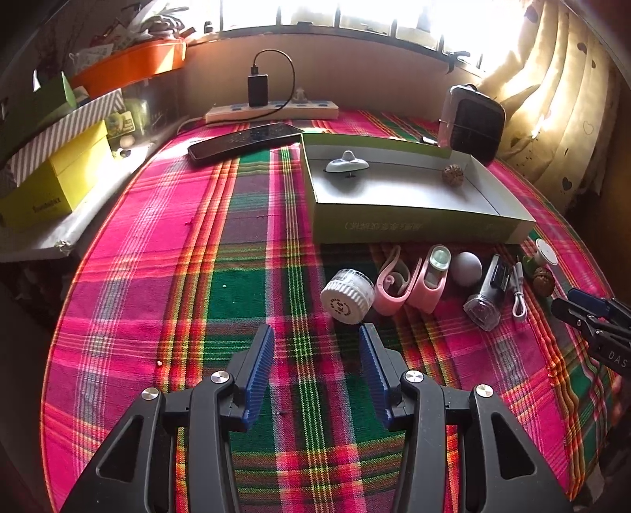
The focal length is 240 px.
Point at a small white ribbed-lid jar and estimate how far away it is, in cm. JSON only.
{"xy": [347, 296], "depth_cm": 11.9}
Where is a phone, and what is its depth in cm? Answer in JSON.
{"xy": [239, 143], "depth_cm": 27.4}
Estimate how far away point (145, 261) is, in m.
0.157
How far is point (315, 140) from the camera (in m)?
0.246
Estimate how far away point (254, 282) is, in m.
0.152
